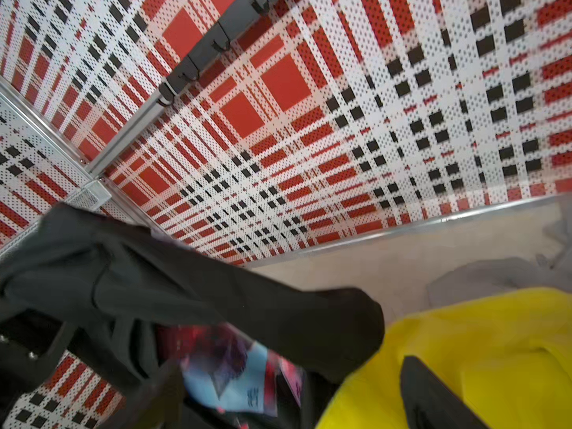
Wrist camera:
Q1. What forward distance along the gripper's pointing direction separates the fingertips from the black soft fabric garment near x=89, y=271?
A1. 8.4 centimeters

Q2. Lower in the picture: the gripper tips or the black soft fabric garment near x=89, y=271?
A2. the gripper tips

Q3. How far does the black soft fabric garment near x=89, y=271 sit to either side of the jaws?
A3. left 13.6 centimeters

